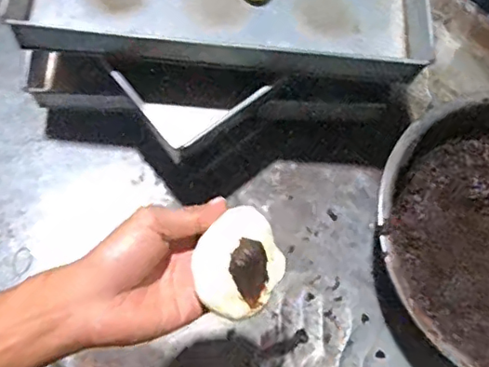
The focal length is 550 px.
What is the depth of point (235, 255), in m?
0.377
